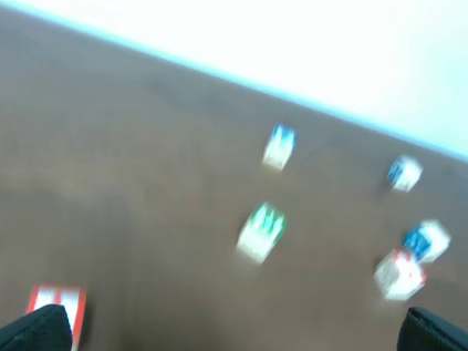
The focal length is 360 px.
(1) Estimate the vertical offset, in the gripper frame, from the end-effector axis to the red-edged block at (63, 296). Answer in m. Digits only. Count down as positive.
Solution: 0.074
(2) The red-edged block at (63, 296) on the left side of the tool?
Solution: yes
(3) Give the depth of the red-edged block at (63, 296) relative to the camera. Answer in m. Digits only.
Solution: 0.213
